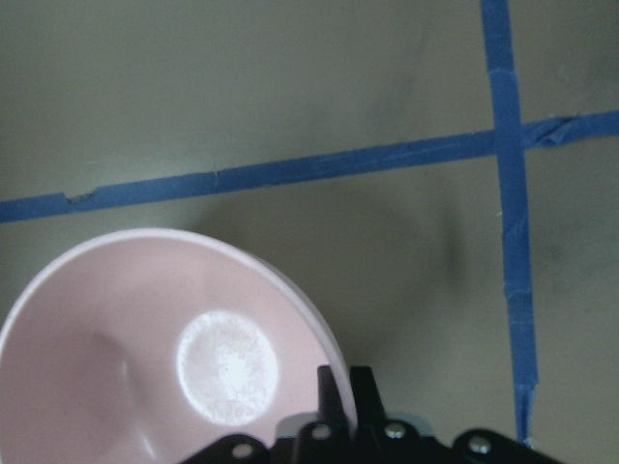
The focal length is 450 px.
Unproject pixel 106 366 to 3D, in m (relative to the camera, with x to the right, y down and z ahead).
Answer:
(-0.082, 0.054, 0.181)

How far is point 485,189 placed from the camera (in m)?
0.178

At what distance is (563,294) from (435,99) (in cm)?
9.4

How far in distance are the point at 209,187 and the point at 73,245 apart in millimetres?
71

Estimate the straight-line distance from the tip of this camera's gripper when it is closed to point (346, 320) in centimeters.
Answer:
3.9

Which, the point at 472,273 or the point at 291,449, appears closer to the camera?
the point at 291,449

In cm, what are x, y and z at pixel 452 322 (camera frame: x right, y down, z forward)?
(5.9, 3.7, 18.8)

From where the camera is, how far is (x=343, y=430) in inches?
4.54

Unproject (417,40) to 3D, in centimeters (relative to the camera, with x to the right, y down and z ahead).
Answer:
(4.1, -7.5, 17.3)

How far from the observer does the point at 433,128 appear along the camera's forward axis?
17.7 cm

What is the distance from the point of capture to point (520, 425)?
0.626 ft

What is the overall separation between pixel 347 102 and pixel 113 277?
0.112m

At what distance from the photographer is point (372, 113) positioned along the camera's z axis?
7.07 inches

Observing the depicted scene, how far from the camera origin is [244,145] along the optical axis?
188mm

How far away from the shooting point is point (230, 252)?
0.168m

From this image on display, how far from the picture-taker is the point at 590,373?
18.4cm

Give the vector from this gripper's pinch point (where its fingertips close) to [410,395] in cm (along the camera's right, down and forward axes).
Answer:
(3.1, 1.3, 3.5)

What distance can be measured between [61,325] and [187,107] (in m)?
0.098

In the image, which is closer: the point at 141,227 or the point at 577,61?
the point at 577,61

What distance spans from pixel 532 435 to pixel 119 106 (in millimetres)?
226

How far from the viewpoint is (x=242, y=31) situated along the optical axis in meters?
0.181

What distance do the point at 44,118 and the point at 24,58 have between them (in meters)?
0.027

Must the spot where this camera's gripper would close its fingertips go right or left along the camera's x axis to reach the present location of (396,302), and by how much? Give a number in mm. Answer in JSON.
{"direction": "right", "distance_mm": 24}

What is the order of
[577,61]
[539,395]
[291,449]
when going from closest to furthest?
[291,449] → [577,61] → [539,395]

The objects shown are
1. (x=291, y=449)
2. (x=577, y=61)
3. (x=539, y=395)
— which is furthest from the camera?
(x=539, y=395)

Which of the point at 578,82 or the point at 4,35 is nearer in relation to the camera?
the point at 578,82

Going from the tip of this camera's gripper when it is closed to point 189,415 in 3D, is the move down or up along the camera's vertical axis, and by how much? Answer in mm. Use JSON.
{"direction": "down", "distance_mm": 20}
